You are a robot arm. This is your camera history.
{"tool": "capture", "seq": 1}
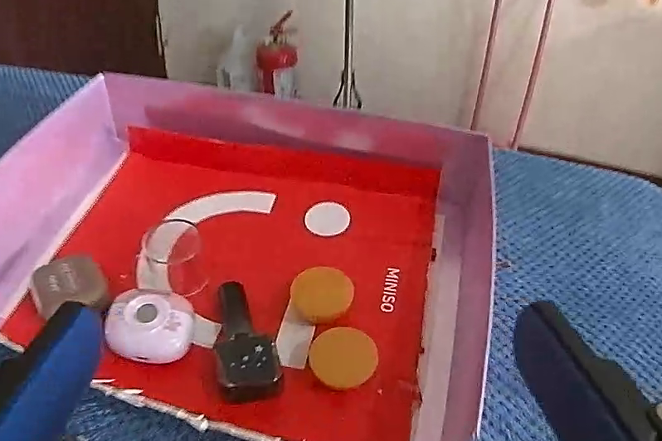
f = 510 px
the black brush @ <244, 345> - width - 1.2 inches.
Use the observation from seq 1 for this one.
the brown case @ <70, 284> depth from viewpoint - 11.3 inches.
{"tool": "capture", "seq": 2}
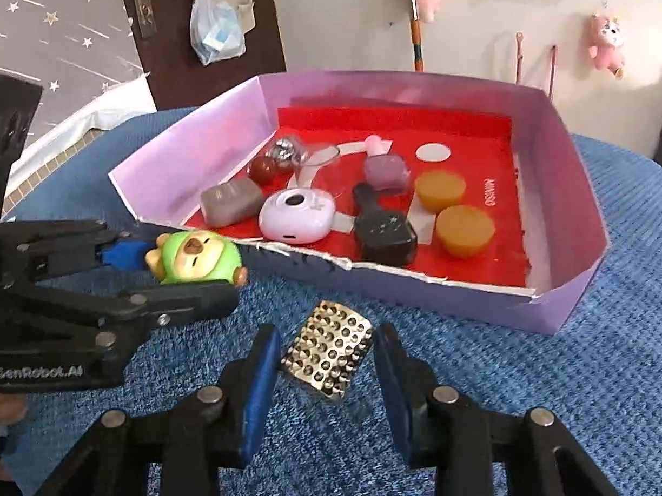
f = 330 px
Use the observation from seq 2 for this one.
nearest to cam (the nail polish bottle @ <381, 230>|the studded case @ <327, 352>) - The studded case.
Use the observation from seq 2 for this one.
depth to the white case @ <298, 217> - 8.3 inches.
